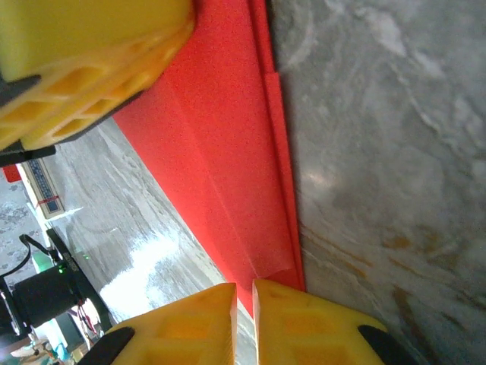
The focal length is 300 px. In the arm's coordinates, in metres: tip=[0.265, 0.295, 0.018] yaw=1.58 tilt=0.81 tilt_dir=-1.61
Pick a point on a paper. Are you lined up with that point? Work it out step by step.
Paper: pixel (220, 153)
Going straight down, the gripper lands at: (254, 290)
Gap right in the picture ~ -0.011 m
Gap up in the picture ~ 0.044 m
Picture right, in the arm's axes = (cos(yaw), sin(yaw)) = (cos(1.58), sin(1.58)) = (-0.009, 1.000)
Picture up, in the arm's axes = (-sin(yaw), cos(yaw)) = (-1.000, -0.009)
Move = gap right * picture right + gap up * picture up = -0.011 * (-0.009, 1.000) + 0.044 * (-1.000, -0.009) = (-0.044, -0.011) m
New position = tip + move = (0.265, 0.295) + (-0.044, -0.011) = (0.221, 0.284) m
Distance to move = sqrt((-0.044)**2 + (-0.011)**2) = 0.045 m
Lined up (within 0.02 m)? 0.045 >= 0.02, so no
